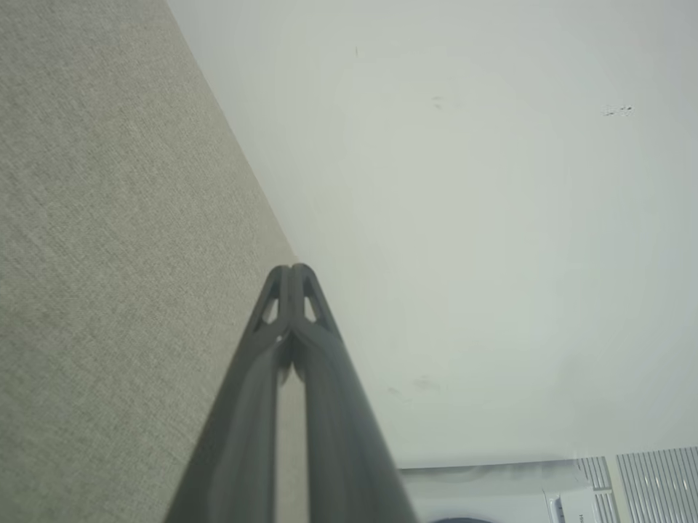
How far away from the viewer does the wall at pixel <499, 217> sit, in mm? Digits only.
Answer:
686
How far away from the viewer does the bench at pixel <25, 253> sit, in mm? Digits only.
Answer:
135
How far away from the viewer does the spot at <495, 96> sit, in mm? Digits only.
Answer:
556
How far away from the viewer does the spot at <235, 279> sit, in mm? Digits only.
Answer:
299
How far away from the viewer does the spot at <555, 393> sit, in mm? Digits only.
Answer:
1022
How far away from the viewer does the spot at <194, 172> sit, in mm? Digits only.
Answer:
277
